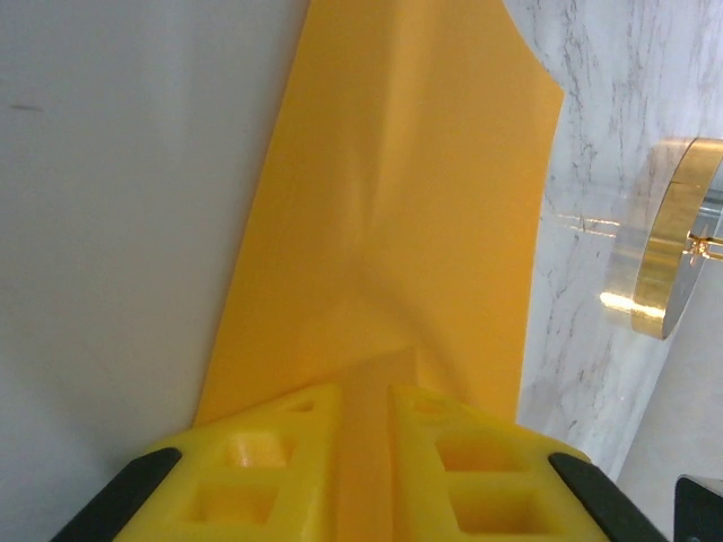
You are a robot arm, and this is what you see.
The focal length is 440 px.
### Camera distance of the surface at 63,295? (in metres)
It's roughly 0.052 m from the lens.

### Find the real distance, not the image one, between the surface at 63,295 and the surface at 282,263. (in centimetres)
approx 3.2 cm

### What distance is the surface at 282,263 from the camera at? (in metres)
The depth is 0.074 m.

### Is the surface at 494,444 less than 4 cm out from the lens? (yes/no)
No.

